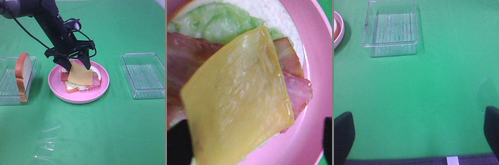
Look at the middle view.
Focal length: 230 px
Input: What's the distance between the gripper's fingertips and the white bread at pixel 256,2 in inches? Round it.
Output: About 4 inches straight-line.
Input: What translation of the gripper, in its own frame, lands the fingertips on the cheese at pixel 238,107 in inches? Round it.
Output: 0 inches to the left, 0 inches up and 1 inch forward from the fingertips.
